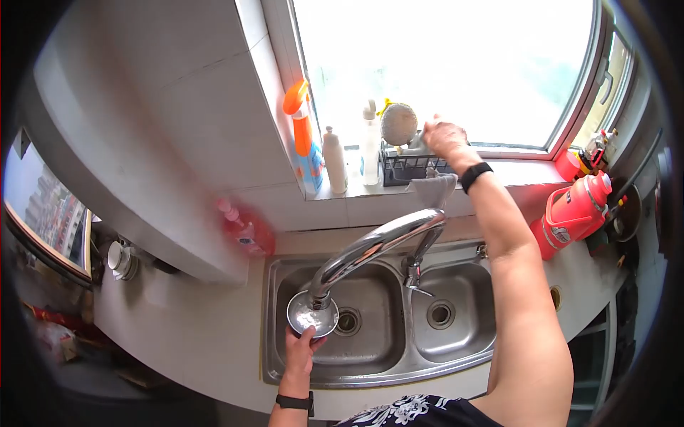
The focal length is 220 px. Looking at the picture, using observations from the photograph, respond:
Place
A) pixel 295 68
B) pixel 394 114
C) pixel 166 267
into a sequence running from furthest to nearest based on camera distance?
pixel 166 267 > pixel 394 114 > pixel 295 68

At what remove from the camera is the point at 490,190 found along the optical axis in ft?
0.890

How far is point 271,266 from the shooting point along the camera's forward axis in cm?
63.6

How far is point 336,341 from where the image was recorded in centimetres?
67.2

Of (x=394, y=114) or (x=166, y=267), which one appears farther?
(x=166, y=267)

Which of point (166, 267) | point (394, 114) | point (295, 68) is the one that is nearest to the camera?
point (295, 68)

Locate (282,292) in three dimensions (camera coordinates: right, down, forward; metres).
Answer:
(-0.174, 0.268, 0.614)

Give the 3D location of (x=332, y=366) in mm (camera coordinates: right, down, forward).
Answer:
(-23, 519, 562)

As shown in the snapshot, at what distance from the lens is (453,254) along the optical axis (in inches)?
25.47

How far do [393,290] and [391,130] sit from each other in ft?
1.688

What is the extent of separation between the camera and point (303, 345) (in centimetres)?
37.7

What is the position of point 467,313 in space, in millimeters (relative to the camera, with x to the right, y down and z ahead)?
(474, 405, 638)

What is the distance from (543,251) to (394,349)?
681 millimetres

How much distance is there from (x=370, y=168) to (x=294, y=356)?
1.436ft

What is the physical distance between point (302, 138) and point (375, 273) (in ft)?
1.824

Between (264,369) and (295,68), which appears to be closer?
(295,68)

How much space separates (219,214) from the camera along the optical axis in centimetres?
51.3

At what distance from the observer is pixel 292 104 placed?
1.152ft

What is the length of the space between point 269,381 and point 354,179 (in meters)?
0.621

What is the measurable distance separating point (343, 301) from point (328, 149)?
0.561m

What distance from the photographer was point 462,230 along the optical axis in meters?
0.633

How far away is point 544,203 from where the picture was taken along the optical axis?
0.526m
